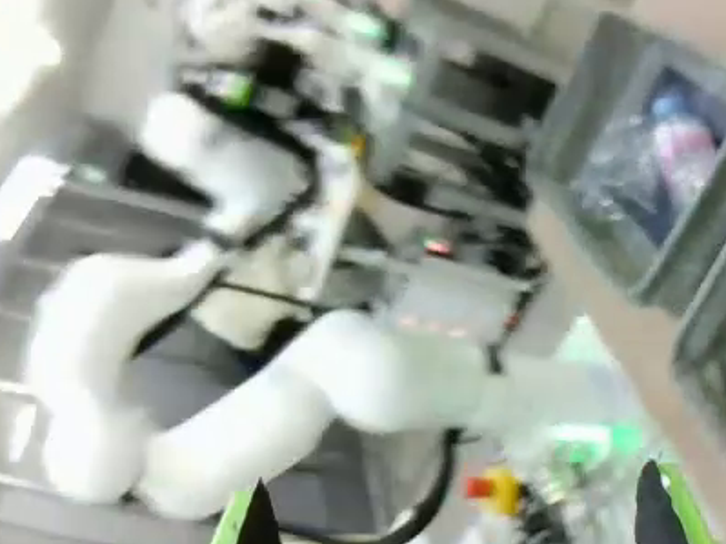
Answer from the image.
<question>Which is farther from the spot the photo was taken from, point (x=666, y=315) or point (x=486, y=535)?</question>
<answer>point (x=486, y=535)</answer>
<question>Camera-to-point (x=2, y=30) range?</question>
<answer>2.9 m</answer>
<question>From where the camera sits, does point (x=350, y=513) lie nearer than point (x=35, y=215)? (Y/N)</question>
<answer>Y</answer>
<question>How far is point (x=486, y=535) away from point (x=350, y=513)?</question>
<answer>2.9 m</answer>
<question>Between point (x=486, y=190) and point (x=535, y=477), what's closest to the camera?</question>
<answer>point (x=535, y=477)</answer>
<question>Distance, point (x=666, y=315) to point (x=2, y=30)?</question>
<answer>3.4 m</answer>
